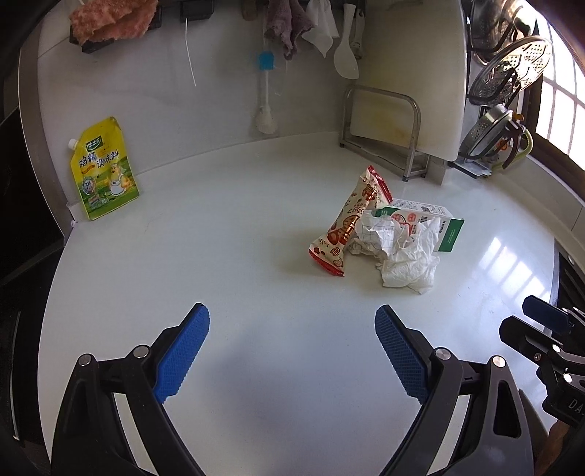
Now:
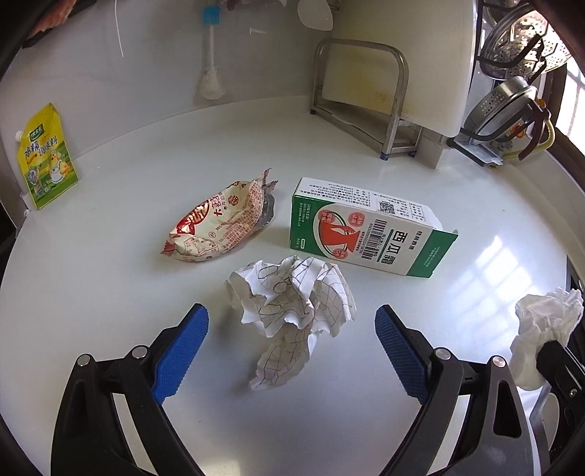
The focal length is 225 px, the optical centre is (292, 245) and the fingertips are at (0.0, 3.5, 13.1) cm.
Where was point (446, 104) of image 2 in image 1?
[446, 136]
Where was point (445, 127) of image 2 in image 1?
[446, 153]
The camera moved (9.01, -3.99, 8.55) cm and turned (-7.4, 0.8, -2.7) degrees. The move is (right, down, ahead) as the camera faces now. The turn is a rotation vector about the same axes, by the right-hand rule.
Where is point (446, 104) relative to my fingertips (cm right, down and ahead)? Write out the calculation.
Match in image 1: (446, 136)
Lens distortion: too large to triangulate
Estimated depth ≈ 17.5 cm
Right of the camera ≈ 17.8 cm
Down from the camera ≈ -16.2 cm
Offset = (right, down, depth) - fingertips = (17.8, -16.2, 17.5) - (0.0, 3.5, 13.1) = (17.8, -19.7, 4.4) cm
Is that point where the fingertips would close? no
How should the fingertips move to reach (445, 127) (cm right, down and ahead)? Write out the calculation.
Match in image 1: (446, 153)
Lens distortion: too large to triangulate
Estimated depth ≈ 19.2 cm
Right of the camera ≈ 18.1 cm
Down from the camera ≈ -13.9 cm
Offset = (right, down, depth) - fingertips = (18.1, -13.9, 19.2) - (0.0, 3.5, 13.1) = (18.1, -17.4, 6.1) cm
Is that point where the fingertips would close? no
